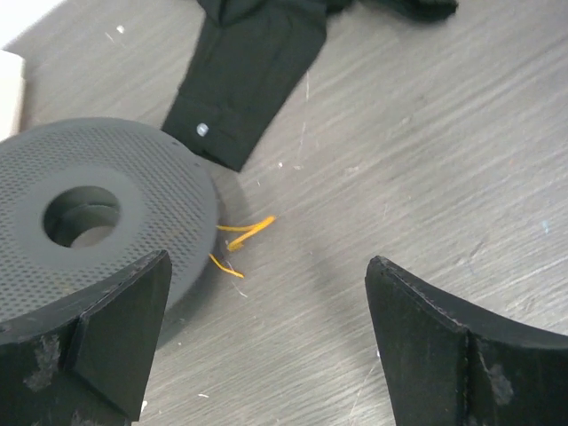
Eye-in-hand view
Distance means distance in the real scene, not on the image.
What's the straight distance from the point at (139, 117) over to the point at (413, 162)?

Measured point to point, the point at (139, 117) and the point at (413, 162) are 29.0 centimeters apart.

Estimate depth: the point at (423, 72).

The z-distance from the camera to the point at (423, 72) is 33.6 centimeters.

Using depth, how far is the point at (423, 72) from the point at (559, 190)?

Between the point at (423, 72) and the point at (559, 190), the distance is 14.3 centimeters.

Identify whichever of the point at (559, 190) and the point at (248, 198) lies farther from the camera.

When the point at (559, 190) and the point at (248, 198) are compared by camera distance, the farther is the point at (248, 198).

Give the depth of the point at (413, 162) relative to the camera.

From the lens, the point at (413, 162) is about 32.2 centimeters away.

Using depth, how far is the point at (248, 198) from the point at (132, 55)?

Straight-line distance, the point at (248, 198) to the point at (132, 55): 23.5 centimeters.

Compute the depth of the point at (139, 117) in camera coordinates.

The z-distance from the camera to the point at (139, 117) is 41.8 centimeters.

